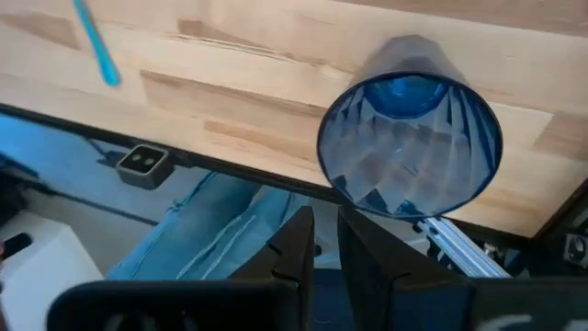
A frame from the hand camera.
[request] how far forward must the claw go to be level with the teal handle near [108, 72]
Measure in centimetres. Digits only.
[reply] 24.4
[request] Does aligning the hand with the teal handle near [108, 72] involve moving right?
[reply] no
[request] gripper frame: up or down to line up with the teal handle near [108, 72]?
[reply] up
